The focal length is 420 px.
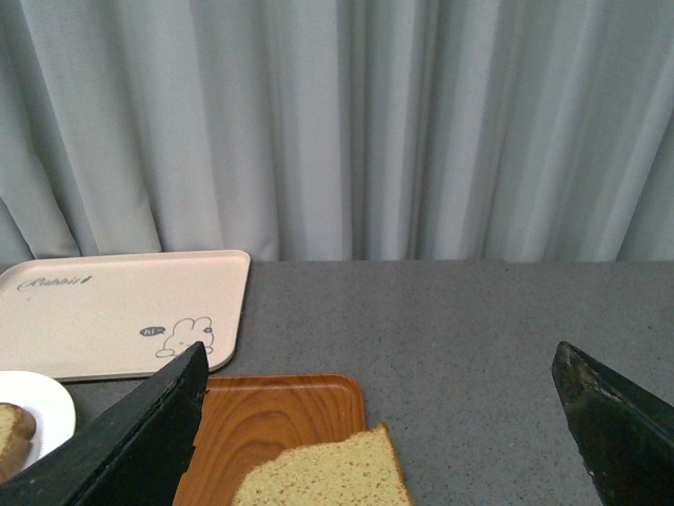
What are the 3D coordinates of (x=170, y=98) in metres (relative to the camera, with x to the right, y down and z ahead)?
(-0.225, -0.214, 0.559)

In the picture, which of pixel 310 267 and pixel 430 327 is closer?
pixel 430 327

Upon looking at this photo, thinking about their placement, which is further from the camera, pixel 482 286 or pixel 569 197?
pixel 569 197

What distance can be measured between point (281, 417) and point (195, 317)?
0.209m

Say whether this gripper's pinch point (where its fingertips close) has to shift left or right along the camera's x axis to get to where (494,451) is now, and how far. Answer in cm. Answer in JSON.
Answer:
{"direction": "right", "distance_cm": 13.9}

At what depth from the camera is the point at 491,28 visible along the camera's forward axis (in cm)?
53.2

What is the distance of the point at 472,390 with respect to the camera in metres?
0.452

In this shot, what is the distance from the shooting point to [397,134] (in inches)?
23.81

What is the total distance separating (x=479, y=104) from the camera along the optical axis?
0.580 metres

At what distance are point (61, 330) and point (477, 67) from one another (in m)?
0.651

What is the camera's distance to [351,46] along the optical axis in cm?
55.6

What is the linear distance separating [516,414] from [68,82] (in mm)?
658

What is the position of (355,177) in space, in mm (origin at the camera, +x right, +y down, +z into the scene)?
(28, -125, 651)

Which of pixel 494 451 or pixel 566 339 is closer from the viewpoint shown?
pixel 494 451

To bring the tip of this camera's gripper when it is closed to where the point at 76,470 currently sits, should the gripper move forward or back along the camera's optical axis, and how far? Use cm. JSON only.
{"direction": "back", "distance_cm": 3.9}

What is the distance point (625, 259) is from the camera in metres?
0.715

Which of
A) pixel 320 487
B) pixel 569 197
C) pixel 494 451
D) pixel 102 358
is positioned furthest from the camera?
pixel 569 197

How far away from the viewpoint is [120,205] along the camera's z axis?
632mm

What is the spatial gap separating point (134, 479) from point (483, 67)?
24.09 inches

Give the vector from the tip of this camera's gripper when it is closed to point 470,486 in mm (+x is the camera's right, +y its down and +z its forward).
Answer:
(107, 176, 261)

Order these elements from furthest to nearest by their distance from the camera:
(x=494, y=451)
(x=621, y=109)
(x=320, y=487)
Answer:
(x=621, y=109) > (x=494, y=451) > (x=320, y=487)

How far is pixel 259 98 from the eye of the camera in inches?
22.55

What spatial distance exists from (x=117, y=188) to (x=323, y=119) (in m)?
0.321

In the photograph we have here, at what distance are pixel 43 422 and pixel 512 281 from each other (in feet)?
2.008

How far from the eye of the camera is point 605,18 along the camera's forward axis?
525mm

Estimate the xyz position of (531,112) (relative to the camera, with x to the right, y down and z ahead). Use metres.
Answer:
(0.284, -0.214, 0.611)

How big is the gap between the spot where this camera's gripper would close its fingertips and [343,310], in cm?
48.2
